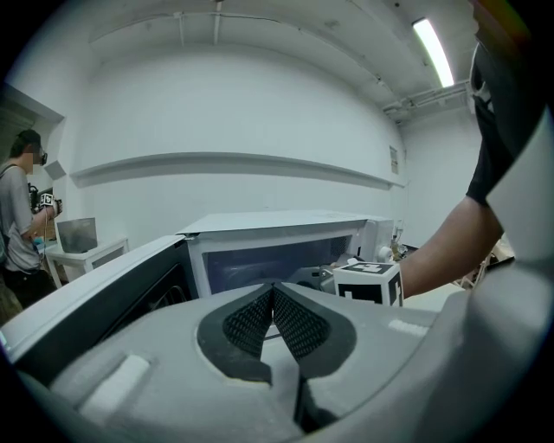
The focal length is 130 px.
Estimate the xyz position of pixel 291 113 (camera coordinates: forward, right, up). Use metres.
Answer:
(1.183, 0.173, 1.141)

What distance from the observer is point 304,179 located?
4.787 ft

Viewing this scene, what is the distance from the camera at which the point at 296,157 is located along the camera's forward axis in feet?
4.14

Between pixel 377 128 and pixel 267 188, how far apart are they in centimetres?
240.9

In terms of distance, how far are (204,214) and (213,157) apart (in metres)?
0.55

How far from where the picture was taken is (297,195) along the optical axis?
1454 mm

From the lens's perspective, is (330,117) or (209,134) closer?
(209,134)

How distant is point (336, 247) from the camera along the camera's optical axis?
29.7 cm

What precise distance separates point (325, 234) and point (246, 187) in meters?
1.15

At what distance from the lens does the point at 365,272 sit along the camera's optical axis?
0.12m

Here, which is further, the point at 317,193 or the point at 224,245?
the point at 317,193

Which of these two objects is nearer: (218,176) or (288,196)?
(218,176)

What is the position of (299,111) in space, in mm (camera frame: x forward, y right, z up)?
(1210, 277, 1216)

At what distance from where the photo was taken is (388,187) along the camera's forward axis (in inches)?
83.74

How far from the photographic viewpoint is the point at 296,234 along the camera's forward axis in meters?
0.21

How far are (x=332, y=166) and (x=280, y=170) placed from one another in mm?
670

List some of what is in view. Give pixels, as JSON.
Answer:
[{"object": "bare forearm", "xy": [441, 252]}]

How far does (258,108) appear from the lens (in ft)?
3.49
